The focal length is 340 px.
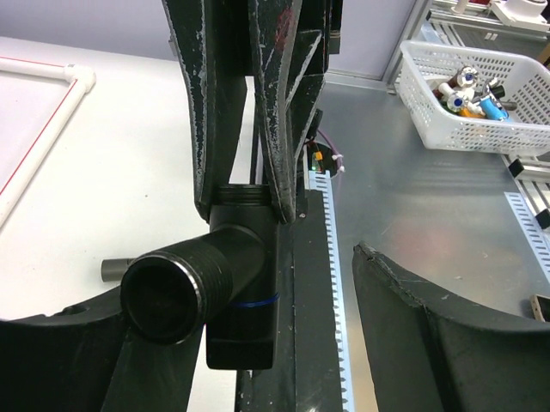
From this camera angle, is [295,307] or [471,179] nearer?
[295,307]

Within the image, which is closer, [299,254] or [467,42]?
[299,254]

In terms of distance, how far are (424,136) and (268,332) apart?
647mm

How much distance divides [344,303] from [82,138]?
49.1 centimetres

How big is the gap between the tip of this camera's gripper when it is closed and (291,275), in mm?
322

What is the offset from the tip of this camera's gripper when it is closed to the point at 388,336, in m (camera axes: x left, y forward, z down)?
(-0.031, -0.051, 0.019)

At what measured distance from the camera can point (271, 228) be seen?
10.8 cm

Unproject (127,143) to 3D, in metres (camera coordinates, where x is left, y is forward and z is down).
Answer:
(0.255, 0.562, -0.106)

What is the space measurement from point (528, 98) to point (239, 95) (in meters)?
0.887

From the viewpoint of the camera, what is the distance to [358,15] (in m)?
0.694

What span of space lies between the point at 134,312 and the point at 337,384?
14.78 inches

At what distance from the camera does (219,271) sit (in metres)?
0.078

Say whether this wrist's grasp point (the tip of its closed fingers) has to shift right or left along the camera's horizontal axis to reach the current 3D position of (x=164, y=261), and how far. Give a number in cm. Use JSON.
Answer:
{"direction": "left", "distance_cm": 2.4}

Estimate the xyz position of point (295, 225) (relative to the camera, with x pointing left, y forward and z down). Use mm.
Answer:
(-24, 510, 28)

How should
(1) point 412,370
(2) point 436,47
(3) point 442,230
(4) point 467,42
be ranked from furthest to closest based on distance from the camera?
(4) point 467,42 > (2) point 436,47 > (3) point 442,230 > (1) point 412,370

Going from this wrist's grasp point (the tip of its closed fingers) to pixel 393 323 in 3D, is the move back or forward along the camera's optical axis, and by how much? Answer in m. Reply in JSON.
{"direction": "back", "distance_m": 0.056}

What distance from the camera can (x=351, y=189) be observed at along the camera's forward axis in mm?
577

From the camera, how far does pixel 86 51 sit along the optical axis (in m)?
0.697

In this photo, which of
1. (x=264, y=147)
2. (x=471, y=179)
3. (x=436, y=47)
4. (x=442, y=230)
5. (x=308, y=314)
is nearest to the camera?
(x=264, y=147)

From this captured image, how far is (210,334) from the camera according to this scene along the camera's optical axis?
10.7cm

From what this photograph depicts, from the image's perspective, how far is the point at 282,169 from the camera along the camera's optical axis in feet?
0.344

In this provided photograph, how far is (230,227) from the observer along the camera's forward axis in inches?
4.11

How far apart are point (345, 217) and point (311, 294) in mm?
150

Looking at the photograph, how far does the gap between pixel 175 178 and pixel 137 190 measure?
6.0 cm

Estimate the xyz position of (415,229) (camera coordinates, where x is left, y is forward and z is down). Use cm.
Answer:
(-22.1, 54.5, 3.7)

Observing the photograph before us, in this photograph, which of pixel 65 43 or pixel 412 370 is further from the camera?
pixel 65 43

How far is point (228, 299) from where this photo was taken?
0.262ft
